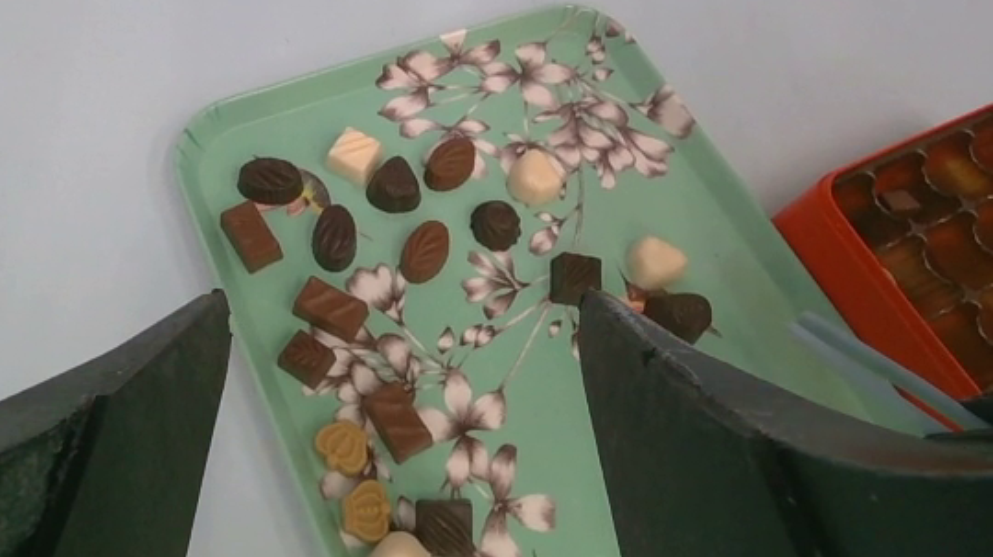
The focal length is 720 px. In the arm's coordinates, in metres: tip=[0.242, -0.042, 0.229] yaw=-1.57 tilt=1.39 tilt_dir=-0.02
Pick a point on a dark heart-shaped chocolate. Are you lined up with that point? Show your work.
Dark heart-shaped chocolate: pixel (394, 190)
Going straight down, the gripper lands at: (356, 480)
Gap right in the image ≈ 0.015 m
Gap up in the image ≈ 0.153 m
Image right, in the arm's axes = (cos(yaw), sin(yaw)) = (cos(-1.57), sin(-1.57)) = (0.001, -1.000)
Image up, in the arm's axes = (-sin(yaw), cos(yaw)) = (1.000, 0.001)
Move = gap right · image right + gap up · image up = 0.015 · (0.001, -1.000) + 0.153 · (1.000, 0.001) = (0.153, -0.015) m
New position = tip + move = (0.242, -0.042) + (0.153, -0.015) = (0.395, -0.057) m
Distance to move = √(0.153² + (-0.015)²) = 0.154 m
Lined up (within 0.02 m)? 0.154 ≥ 0.02, so no
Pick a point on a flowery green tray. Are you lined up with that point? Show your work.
Flowery green tray: pixel (558, 79)
Going straight down, the gripper lands at: (356, 480)
Gap right in the image ≈ 0.124 m
Gap up in the image ≈ 0.254 m
Image right, in the arm's axes = (cos(yaw), sin(yaw)) = (cos(-1.57), sin(-1.57)) = (0.001, -1.000)
Image up, in the arm's axes = (-sin(yaw), cos(yaw)) = (1.000, 0.001)
Move = gap right · image right + gap up · image up = 0.124 · (0.001, -1.000) + 0.254 · (1.000, 0.001) = (0.254, -0.124) m
New position = tip + move = (0.242, -0.042) + (0.254, -0.124) = (0.496, -0.166) m
Distance to move = √(0.254² + (-0.124)²) = 0.283 m
Lined up (within 0.02 m)? 0.283 ≥ 0.02, so no
